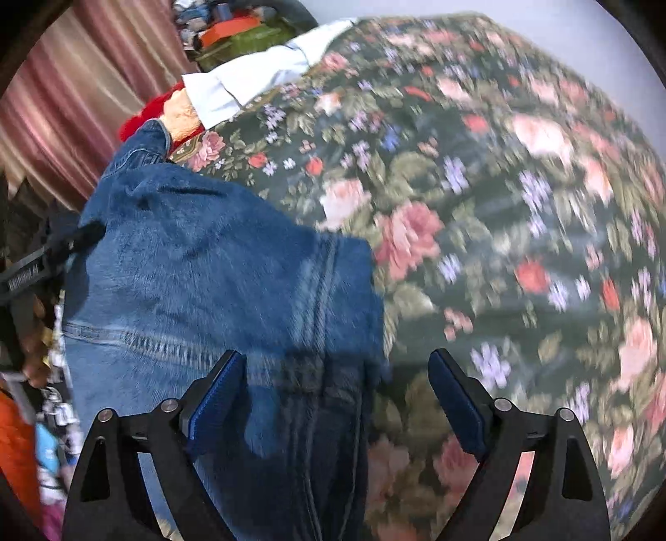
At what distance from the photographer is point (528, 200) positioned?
12.8 cm

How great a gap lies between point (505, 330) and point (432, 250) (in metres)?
0.070

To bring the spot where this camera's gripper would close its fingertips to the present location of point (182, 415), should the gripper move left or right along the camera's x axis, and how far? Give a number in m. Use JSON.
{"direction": "left", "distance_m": 0.051}

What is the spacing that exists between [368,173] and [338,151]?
0.143ft

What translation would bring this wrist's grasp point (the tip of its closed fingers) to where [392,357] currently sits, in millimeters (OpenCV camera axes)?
(33, 10, 18)

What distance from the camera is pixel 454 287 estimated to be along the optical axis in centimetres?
14.5

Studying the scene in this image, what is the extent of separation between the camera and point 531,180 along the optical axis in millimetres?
127

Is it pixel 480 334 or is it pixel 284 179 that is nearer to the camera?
pixel 480 334

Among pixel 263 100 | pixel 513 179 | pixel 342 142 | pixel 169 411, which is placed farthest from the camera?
pixel 263 100

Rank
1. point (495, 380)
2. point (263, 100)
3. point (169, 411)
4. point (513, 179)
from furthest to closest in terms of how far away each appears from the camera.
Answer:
point (263, 100)
point (513, 179)
point (495, 380)
point (169, 411)

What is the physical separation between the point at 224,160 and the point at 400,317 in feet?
0.809

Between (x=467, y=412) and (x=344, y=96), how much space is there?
0.281 m

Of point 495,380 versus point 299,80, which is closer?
point 495,380

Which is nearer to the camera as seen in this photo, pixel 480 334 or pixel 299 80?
pixel 480 334

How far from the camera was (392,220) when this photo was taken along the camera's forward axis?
185 millimetres

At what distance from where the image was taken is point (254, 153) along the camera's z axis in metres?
0.237

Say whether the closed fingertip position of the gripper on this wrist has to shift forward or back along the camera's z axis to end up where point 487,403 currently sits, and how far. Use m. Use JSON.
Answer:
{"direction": "back", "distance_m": 0.060}

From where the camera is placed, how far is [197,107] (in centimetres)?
32.4

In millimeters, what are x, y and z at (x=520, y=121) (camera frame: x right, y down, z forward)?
(145, -125, 131)

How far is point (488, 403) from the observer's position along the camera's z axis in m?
0.069

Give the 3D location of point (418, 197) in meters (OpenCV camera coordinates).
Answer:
(0.061, -0.061, 0.176)

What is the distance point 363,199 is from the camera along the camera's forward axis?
0.660 ft

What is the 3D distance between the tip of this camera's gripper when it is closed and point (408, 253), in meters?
0.081

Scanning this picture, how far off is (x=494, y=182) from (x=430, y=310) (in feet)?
0.332

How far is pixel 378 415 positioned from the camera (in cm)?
13.6

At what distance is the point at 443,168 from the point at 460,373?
148 millimetres

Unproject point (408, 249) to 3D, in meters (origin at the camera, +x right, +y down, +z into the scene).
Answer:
(0.049, -0.021, 0.168)
